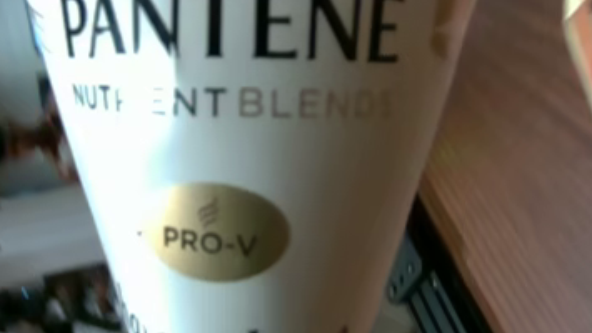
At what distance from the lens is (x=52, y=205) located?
0.38 meters

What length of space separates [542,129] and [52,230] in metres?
0.33

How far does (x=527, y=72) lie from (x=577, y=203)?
8.2 cm

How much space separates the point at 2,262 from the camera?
36.1 cm

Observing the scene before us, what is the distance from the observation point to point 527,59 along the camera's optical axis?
1.095 ft

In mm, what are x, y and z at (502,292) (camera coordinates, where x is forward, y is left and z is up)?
(375, -136, -84)

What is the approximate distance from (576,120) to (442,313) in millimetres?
190

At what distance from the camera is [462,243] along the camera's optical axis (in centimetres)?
41.1

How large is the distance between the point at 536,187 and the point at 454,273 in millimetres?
113

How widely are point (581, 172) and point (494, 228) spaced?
0.08 metres

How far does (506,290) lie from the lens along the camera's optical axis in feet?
1.22

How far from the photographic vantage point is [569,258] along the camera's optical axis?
0.32 m

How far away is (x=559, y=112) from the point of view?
316mm

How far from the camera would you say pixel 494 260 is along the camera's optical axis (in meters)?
0.38

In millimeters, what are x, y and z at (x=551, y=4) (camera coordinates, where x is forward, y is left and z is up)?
(313, -141, 91)

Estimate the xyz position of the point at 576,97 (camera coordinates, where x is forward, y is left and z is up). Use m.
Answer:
(0.304, -0.149, 0.037)

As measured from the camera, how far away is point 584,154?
0.30 meters

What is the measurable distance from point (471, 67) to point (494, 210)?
99 millimetres
